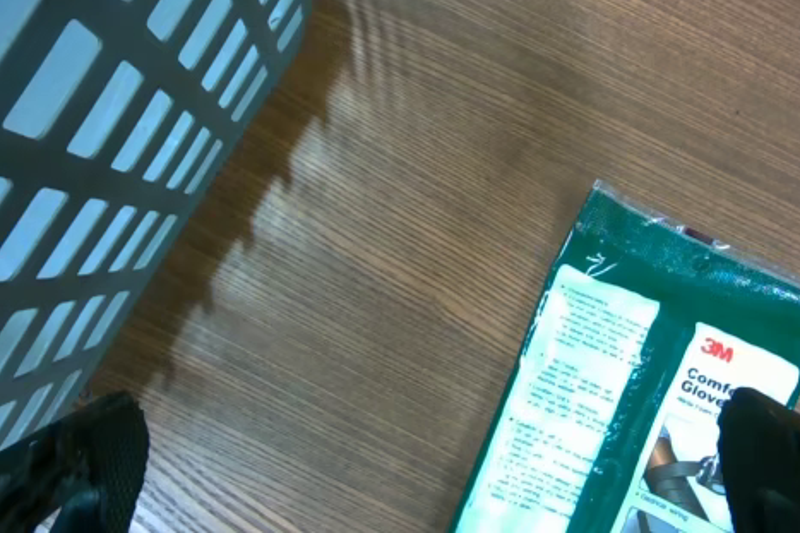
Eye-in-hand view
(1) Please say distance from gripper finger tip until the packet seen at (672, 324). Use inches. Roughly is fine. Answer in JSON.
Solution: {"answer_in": 8}
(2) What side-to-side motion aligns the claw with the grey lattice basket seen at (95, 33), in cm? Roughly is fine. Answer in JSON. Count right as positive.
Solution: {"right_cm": -7}
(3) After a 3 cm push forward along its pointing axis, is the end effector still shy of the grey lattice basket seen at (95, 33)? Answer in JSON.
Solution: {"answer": true}
